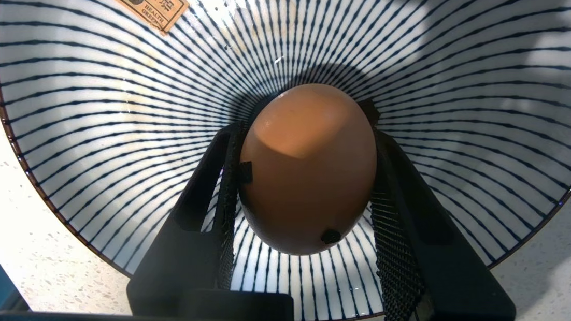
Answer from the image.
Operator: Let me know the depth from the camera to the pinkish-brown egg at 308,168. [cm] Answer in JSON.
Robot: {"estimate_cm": 9.0}
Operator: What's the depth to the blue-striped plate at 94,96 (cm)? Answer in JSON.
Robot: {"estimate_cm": 11.4}
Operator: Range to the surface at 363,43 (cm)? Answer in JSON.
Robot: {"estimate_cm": 11.4}
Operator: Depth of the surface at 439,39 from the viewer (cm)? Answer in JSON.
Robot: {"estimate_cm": 11.0}
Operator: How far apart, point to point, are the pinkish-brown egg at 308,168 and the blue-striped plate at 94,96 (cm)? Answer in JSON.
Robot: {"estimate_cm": 8.1}
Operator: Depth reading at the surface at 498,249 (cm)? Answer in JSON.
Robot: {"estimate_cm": 12.8}
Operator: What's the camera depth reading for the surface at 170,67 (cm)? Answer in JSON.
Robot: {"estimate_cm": 11.5}
